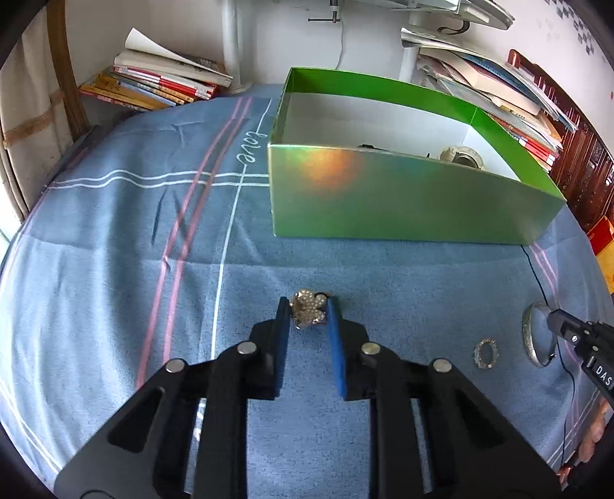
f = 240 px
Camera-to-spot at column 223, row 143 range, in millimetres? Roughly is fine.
240 mm.

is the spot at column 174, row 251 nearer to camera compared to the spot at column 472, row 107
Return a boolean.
True

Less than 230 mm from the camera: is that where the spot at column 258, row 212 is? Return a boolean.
True

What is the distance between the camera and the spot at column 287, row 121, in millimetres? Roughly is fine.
235 mm.

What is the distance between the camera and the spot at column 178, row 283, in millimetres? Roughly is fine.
138 mm.

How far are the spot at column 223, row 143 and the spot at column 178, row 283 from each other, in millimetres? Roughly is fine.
173 mm.

